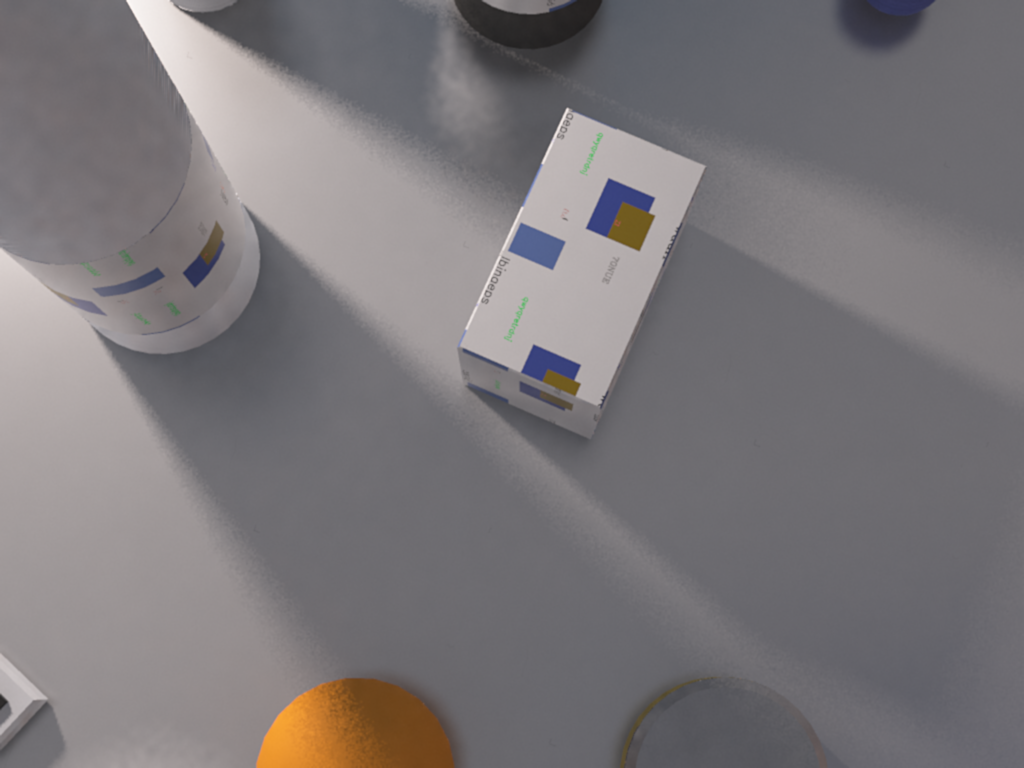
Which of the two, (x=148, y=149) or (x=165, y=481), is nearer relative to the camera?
(x=148, y=149)

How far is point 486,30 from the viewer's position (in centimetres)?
72.5

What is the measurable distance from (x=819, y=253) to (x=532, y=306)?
0.531ft

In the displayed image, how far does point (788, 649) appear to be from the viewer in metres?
0.681

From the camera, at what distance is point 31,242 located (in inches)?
20.71

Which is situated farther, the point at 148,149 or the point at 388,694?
the point at 388,694

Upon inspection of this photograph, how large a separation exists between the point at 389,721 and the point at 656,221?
228mm

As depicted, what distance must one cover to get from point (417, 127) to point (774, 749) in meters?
0.323

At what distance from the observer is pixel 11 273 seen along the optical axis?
0.713m

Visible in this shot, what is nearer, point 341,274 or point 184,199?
point 184,199

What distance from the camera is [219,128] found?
0.726 metres

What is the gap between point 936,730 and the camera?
674 mm

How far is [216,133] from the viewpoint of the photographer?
0.725m

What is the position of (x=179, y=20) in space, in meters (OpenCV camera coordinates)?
(-0.158, -0.173, 0.736)

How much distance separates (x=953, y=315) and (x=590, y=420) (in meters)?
0.184

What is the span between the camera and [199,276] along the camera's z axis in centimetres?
62.9

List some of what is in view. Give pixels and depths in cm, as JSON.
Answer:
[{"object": "box", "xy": [578, 273], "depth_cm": 63.0}]

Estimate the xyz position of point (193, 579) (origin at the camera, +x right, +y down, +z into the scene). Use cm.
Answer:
(-14.1, 8.7, 68.6)
